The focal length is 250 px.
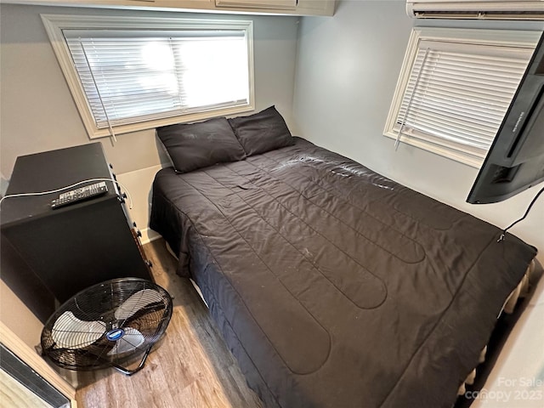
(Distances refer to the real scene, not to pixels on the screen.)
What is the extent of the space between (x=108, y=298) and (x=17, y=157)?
108 centimetres

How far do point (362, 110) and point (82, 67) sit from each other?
2014 millimetres

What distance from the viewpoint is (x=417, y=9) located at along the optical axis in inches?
54.7

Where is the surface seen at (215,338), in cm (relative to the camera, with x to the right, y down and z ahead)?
(-34, 81, 152)

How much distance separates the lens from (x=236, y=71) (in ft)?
7.47

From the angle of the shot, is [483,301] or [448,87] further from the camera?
[448,87]

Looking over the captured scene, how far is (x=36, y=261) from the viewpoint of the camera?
121 centimetres

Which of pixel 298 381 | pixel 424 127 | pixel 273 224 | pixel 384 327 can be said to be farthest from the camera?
pixel 424 127

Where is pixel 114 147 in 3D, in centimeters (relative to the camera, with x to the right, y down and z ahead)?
(-118, -42, 190)

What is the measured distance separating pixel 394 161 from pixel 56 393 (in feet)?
7.94

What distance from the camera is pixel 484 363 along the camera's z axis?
1062 mm

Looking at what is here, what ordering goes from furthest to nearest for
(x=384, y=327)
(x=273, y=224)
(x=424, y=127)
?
1. (x=424, y=127)
2. (x=273, y=224)
3. (x=384, y=327)

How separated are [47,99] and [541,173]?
240cm

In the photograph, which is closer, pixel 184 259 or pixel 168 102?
pixel 184 259

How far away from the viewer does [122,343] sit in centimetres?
131

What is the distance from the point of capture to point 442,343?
0.92 m

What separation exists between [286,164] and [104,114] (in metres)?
1.38

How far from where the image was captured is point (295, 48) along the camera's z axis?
96.9 inches

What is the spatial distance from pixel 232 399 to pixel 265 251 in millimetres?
761

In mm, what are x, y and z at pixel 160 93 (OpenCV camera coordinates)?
(-872, -865, 1978)

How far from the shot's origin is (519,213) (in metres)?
1.43

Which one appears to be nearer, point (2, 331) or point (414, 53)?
point (2, 331)

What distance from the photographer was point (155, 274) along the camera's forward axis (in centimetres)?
193
